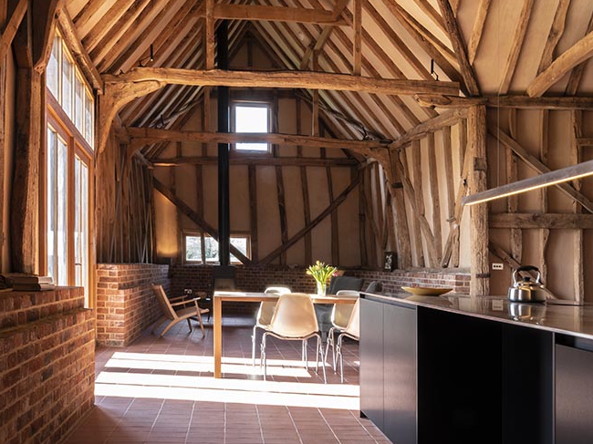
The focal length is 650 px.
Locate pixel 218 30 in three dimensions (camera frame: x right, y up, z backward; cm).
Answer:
(-154, 372, -1288)

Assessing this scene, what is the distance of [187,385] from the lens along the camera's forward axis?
5705mm

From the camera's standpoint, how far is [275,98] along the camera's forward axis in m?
14.9

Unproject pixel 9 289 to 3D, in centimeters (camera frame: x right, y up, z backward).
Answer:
(-162, -38, -360)

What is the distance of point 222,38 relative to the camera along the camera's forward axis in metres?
13.0

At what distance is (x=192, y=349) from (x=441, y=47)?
15.9ft

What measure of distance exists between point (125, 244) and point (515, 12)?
7491 millimetres

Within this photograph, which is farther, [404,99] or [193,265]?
[193,265]

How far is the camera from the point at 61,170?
637 centimetres

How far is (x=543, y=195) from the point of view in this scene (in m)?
8.60

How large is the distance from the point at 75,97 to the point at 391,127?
19.3 feet

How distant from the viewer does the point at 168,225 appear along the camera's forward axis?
48.5 feet

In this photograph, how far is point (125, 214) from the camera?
11.7 meters

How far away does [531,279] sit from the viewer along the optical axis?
3.68 metres

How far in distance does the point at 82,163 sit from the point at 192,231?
7304 millimetres

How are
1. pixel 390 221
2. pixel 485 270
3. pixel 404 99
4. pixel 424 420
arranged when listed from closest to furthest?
1. pixel 424 420
2. pixel 485 270
3. pixel 404 99
4. pixel 390 221

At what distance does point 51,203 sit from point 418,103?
556cm

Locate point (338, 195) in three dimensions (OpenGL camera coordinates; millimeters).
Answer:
(930, 593, -15049)

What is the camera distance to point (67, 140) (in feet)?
21.7

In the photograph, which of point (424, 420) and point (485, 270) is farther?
point (485, 270)

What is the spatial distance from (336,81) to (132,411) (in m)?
4.99

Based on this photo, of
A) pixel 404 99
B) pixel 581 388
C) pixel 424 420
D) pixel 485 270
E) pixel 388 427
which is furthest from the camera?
pixel 404 99

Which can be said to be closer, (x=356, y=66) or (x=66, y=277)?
(x=66, y=277)
